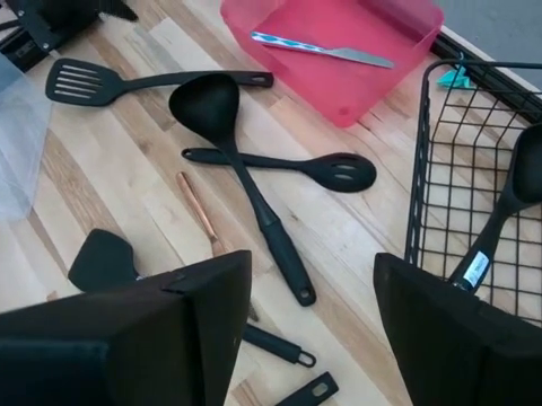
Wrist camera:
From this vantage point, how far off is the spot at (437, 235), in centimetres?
Roughly 42 centimetres from the viewpoint.
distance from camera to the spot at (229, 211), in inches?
Around 19 inches.
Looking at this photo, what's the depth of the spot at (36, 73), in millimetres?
Around 635 millimetres.
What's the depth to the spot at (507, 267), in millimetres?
396 millimetres from the camera.
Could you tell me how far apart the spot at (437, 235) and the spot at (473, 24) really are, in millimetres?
Somewhere around 1386 millimetres.
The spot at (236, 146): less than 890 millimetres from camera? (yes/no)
Yes
